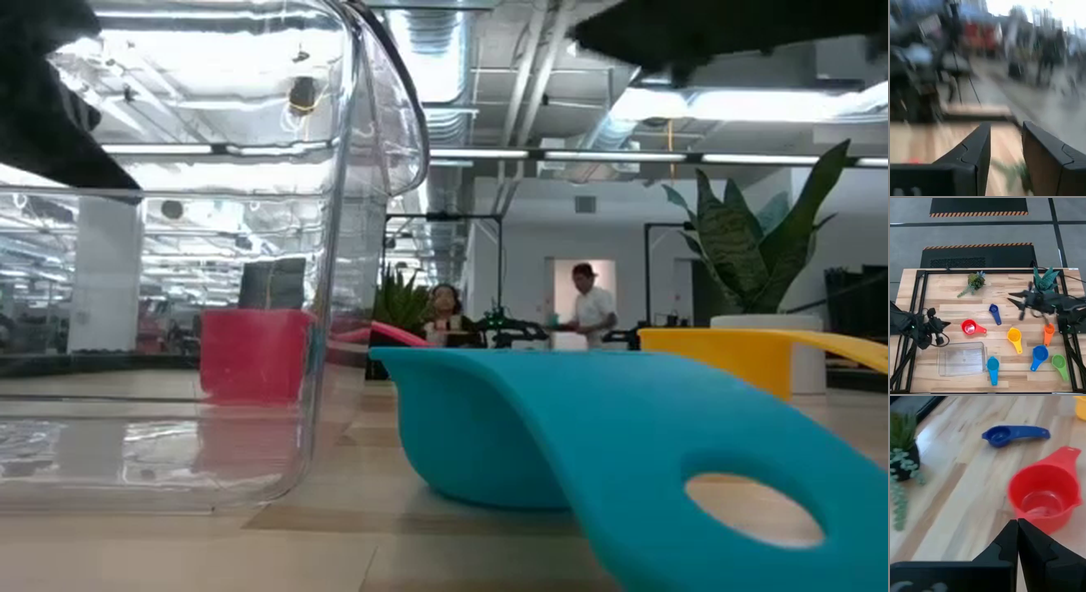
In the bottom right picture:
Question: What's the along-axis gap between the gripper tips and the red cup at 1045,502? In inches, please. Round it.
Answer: 5in

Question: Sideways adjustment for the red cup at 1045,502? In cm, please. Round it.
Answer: right: 5cm

